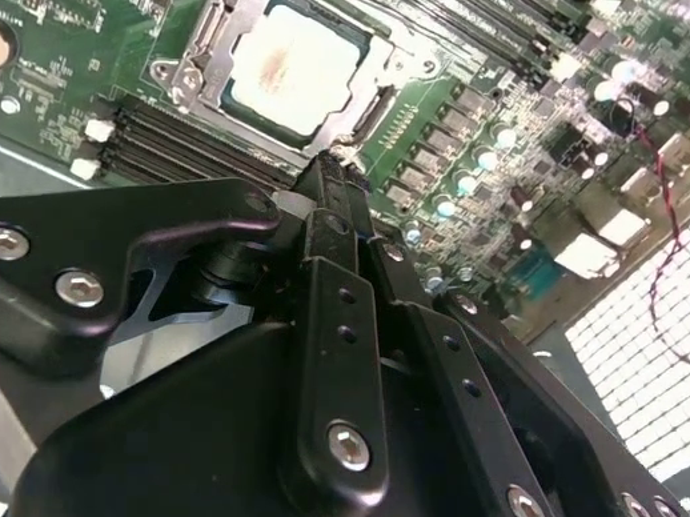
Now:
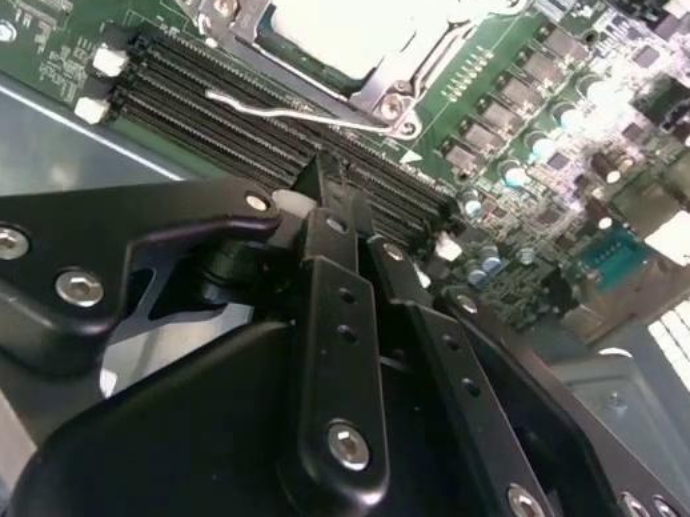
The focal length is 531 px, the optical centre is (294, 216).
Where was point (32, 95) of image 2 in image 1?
[34, 156]
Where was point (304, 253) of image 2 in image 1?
on the gripper
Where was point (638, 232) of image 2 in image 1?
[552, 252]
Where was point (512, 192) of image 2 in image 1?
[447, 221]
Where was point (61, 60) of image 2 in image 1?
[58, 126]
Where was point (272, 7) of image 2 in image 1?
[232, 80]
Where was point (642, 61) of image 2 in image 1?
[541, 111]
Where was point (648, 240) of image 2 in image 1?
[557, 259]
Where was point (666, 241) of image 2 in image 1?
[572, 259]
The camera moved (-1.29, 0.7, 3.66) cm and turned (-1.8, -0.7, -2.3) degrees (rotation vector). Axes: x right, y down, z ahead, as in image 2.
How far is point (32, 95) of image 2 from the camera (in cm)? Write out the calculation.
Match in image 1: (34, 156)
Lens distortion: small
With the camera's turn undone = (34, 156) rotated by (1.8, 0.7, 2.3) degrees = (44, 129)
Disparity in y = 129 - 95 = 34 px
Pixels from centre = 129 - 216 = -87 px
Depth = (focal length · move down - pixels from centre · move ahead) / disparity = (531 · 0.7 - (-87) · 3.66) / 34 = (371.7 - (-318.42)) / 34 = 690.12 / 34 = 20.3 cm
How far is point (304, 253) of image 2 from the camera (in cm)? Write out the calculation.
Match in image 1: it moves with the camera, so can't triangulate
Depth by eye ≈ 10.3 cm
